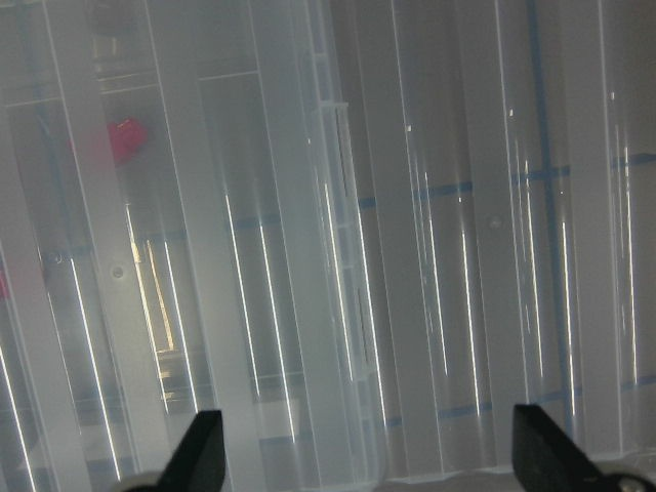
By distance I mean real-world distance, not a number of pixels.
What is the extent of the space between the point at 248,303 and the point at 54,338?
0.203 m

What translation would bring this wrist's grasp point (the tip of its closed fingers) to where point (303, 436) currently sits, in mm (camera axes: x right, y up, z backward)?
(-40, -147, -352)

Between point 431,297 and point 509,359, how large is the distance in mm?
110

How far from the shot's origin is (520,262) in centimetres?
49.4

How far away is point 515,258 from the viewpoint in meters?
0.493

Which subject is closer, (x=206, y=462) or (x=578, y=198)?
(x=206, y=462)

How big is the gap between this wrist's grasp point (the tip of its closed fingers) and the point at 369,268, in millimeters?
334

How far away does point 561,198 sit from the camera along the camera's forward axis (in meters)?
0.486

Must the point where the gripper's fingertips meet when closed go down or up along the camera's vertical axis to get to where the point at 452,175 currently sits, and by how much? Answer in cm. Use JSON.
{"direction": "up", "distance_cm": 12.8}

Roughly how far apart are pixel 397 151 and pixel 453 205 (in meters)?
0.080

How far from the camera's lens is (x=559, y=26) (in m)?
0.462

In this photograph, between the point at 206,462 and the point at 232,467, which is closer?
the point at 206,462

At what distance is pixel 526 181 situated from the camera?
0.482 meters

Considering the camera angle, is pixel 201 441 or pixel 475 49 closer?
pixel 201 441

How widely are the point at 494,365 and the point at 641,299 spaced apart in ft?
0.556

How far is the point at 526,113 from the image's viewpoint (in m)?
0.473

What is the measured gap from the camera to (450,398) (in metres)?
0.513

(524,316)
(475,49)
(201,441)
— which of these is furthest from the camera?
(524,316)

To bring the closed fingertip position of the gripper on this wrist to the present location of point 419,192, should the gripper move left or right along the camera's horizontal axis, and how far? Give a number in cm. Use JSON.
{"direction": "right", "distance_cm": 7.9}

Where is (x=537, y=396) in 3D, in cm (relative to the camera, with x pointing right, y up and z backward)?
(22.5, -16.3, -51.6)

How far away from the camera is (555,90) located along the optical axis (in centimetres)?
47.0

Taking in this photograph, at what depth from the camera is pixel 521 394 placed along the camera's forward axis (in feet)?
1.689

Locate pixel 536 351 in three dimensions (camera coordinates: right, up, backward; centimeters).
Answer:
(22.0, -11.2, -50.8)

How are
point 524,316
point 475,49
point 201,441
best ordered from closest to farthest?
point 201,441
point 475,49
point 524,316

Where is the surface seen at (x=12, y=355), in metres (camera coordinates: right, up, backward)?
(-0.329, -0.113, -0.492)

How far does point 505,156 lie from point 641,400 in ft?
1.018

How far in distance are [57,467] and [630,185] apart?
0.673m
